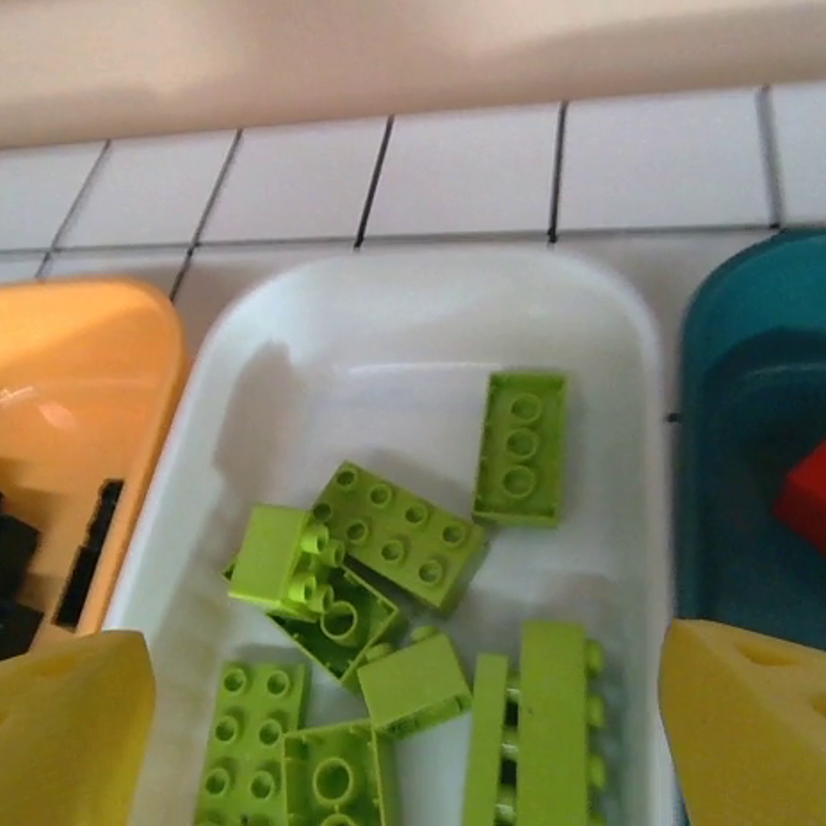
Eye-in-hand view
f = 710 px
Does a 2 cm opening suffice to grasp the lime green lego @ 518,486 across its width? Write 1 for yes and 0 for no.
Answer: 0
What does the small lime green brick @ 289,554 measure across? Roughly is fine. Answer in a sentence.
Answer: In reality, the small lime green brick @ 289,554 is 3 cm wide.
Determine the distance from the lime green lego @ 518,486 to the white tray @ 360,358. Roughly is fine. Reply in plain English.
Answer: Straight-line distance, the lime green lego @ 518,486 to the white tray @ 360,358: 9 cm.
Which of the white tray or the small lime green brick @ 289,554 is the shorter distance from the camera? Answer in a sentence.
Answer: Of the white tray and the small lime green brick @ 289,554, the one in front from the camera's view is the small lime green brick.
Estimate the distance from the camera to the lime green lego @ 518,486. Roughly is fine. Answer in a sentence.
Answer: By my estimate, the lime green lego @ 518,486 is 26 cm from the camera.
